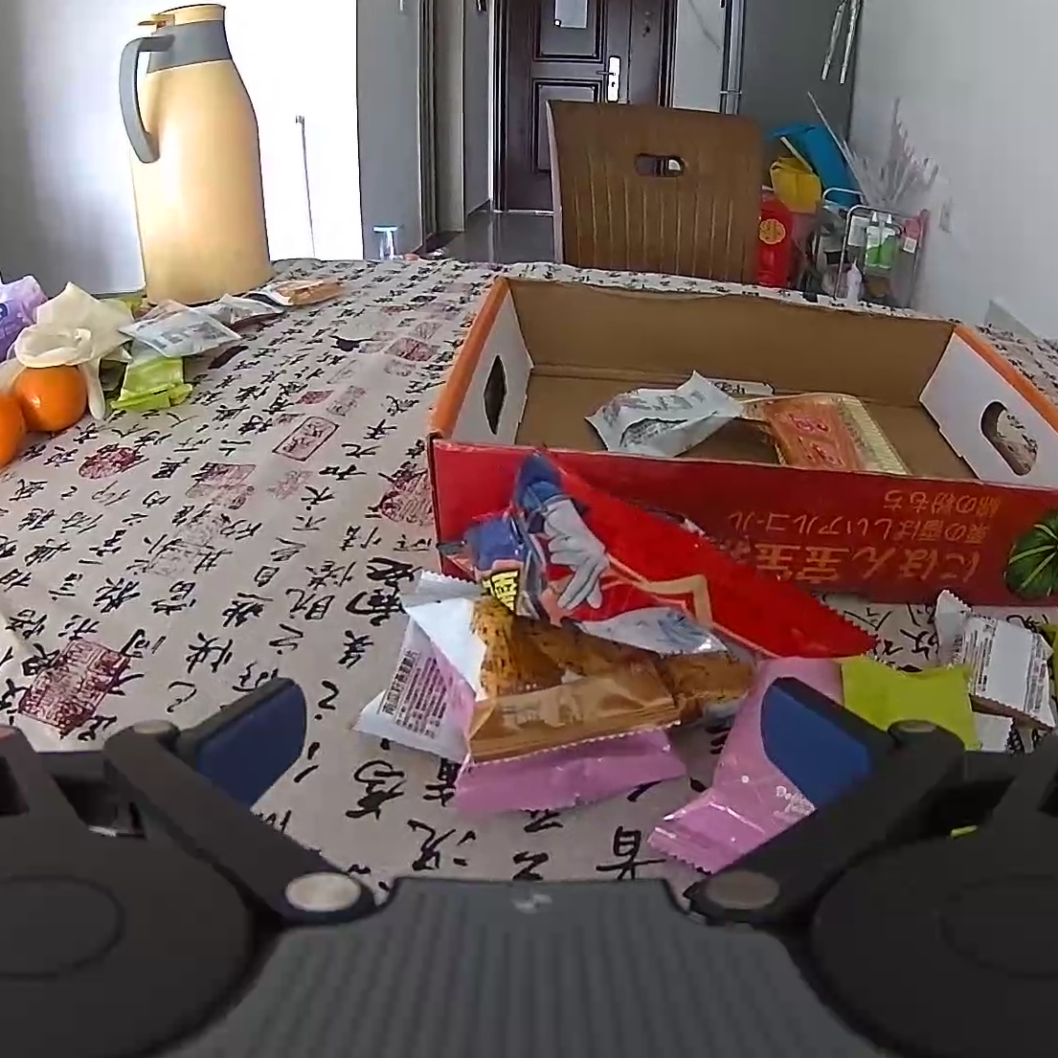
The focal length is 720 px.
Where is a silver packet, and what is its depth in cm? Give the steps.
Location: (664, 415)
Edges: (601, 439), (736, 399)
Span in the image = √((736 − 601)² + (439 − 399)²) = 141 px
True span ≈ 8.0 cm
Distance from the camera = focal length × true span ÷ span in the image = 720 × 8.0 ÷ 141 = 40.9 cm
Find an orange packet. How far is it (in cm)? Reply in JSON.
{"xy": [827, 434], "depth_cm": 36.7}
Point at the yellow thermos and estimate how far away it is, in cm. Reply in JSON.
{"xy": [195, 156], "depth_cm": 55.8}
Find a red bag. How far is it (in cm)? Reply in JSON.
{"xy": [645, 568], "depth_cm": 15.8}
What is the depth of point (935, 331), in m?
0.43
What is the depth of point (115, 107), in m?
2.40
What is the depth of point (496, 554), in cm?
21.6
